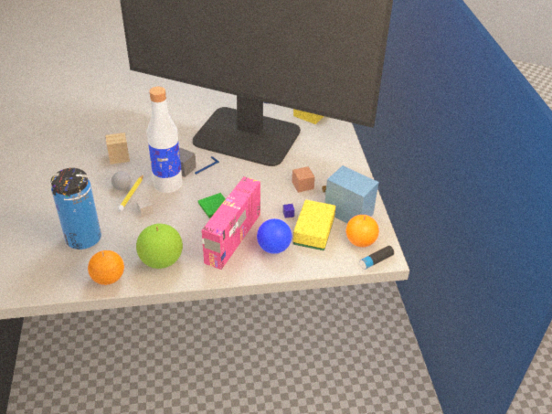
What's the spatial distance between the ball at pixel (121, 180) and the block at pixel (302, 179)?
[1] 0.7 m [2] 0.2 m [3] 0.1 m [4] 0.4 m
4
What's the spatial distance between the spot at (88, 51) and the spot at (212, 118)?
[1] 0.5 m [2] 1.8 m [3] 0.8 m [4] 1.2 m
1
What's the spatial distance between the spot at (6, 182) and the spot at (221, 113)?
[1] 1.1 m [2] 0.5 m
2
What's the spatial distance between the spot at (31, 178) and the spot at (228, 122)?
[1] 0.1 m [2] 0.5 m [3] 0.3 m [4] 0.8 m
2
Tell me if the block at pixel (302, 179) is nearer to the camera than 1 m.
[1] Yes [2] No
2
